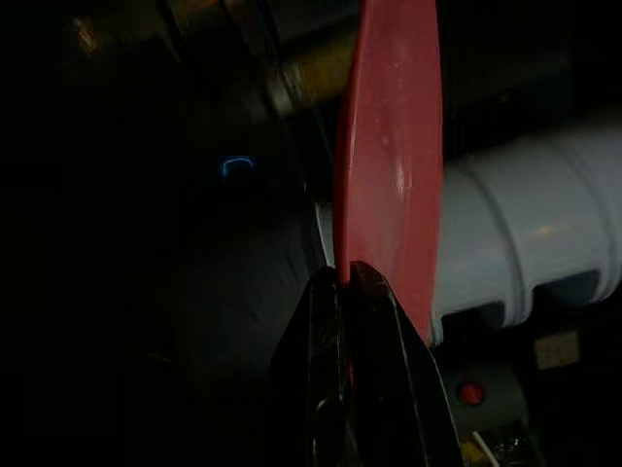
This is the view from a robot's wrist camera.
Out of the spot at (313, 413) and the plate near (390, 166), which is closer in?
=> the spot at (313, 413)
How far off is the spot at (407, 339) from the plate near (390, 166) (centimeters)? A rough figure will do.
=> 12 cm
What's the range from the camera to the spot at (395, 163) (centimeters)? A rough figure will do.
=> 19 cm
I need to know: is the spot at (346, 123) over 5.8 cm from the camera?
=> yes
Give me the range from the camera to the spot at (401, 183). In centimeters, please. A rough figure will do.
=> 21 cm
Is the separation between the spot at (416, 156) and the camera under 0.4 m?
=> yes
